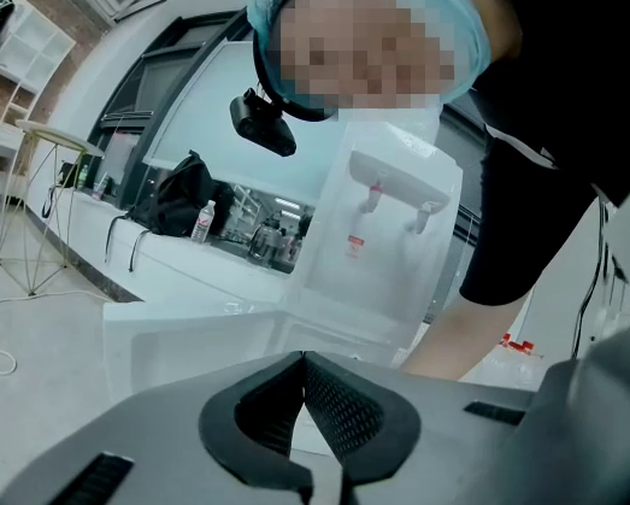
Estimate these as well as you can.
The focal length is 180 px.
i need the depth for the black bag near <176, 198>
approx. 83.1 centimetres

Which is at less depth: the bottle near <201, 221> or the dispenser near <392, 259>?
the dispenser

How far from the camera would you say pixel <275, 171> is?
approx. 109.5 centimetres

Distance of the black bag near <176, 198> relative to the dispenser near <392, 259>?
approx. 108.1 centimetres

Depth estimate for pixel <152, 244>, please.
approx. 65.0 centimetres

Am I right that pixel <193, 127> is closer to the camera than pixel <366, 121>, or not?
no

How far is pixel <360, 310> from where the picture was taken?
approx. 38.4 centimetres

